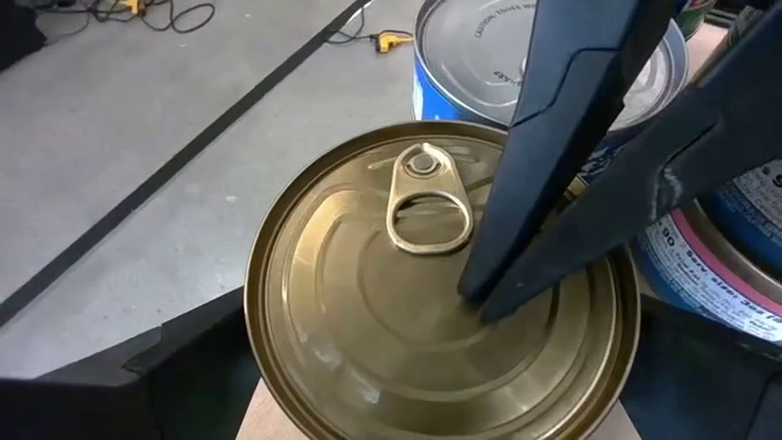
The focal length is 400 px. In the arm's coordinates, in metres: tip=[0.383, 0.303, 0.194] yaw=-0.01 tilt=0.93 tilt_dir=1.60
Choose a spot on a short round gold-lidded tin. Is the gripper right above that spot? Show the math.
Short round gold-lidded tin: at (386, 367)
Going straight down, the gripper lands at: (431, 292)
Error right in the picture ≈ -0.011 m
Error up in the picture ≈ -0.024 m
Picture right, in the arm's axes = (cos(yaw), sin(yaw)) = (cos(-0.01), sin(-0.01)) = (1.000, -0.010)
Picture up, in the arm's axes = (-sin(yaw), cos(yaw)) = (0.010, 1.000)
Move = error right × picture right + error up × picture up = -0.011 × (1.000, -0.010) + (-0.024) × (0.010, 1.000) = (-0.011, -0.024) m
New position = tip + move = (0.383, 0.303) + (-0.011, -0.024) = (0.372, 0.279) m
Distance to move = √((-0.011)² + (-0.024)²) = 0.026 m
Lined up (within 0.02 m)? 0.026 ≥ 0.02, so no
